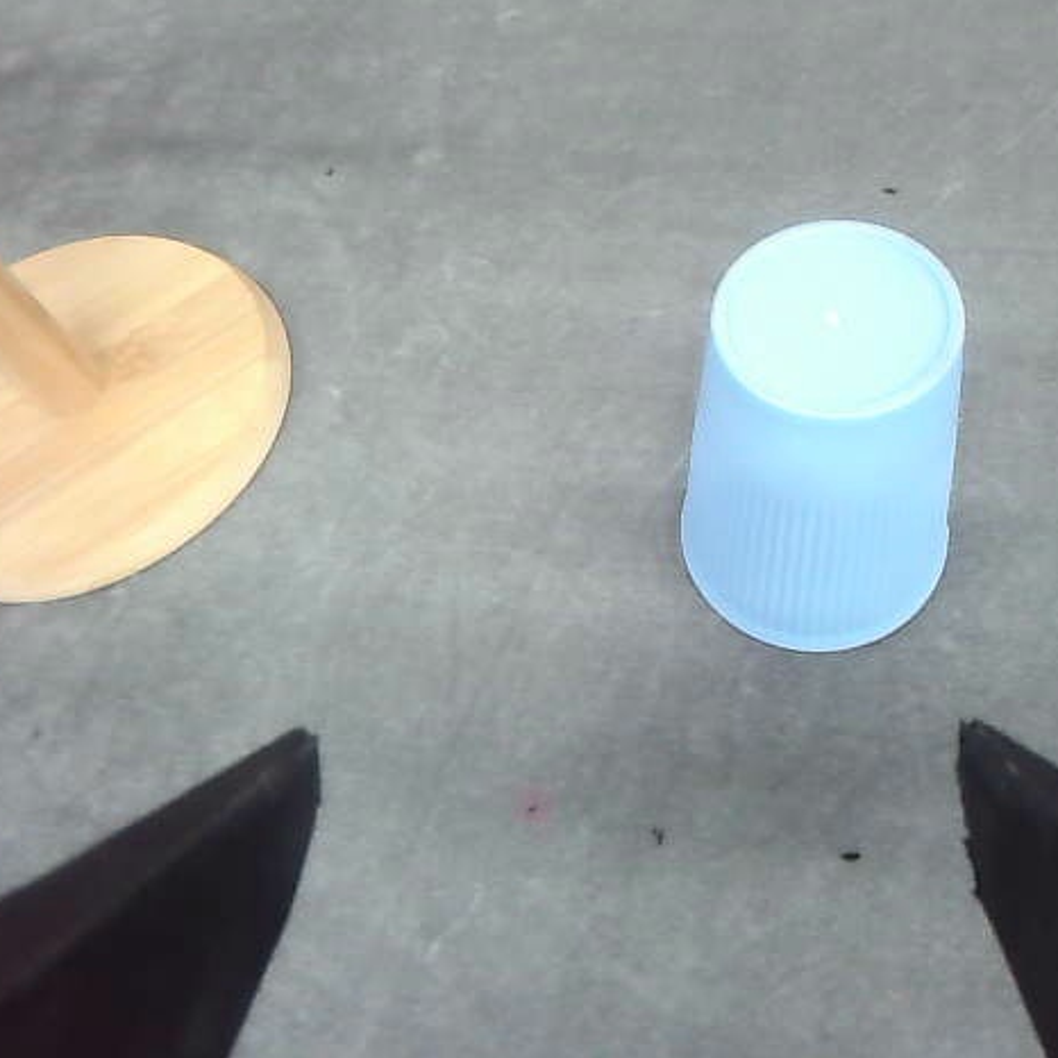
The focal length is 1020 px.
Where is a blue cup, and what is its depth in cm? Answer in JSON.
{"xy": [813, 516], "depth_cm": 25.0}
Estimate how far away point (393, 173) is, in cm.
42.0
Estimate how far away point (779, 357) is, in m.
0.229
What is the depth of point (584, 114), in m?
0.427
